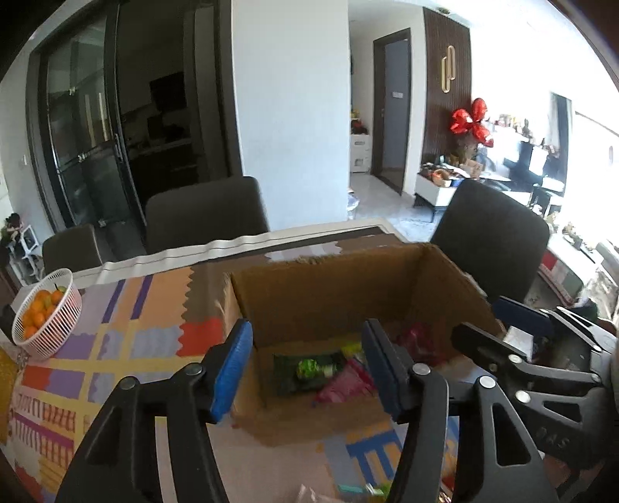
Query: How far away does pixel (x=253, y=175) sit from the point where this was shot?
[A] 190.3 cm [B] 46.7 cm [C] 119.1 cm [D] 74.6 cm
Result: C
Query: the depth at the patterned cloth at (x=128, y=341)?
[A] 57.1 cm [B] 103.4 cm [C] 31.6 cm
Result: C
Query: Out of pixel (x=379, y=131) and the dark green packet at (x=310, y=370), which one is the farther away?
[A] the dark green packet at (x=310, y=370) [B] pixel (x=379, y=131)
Result: B
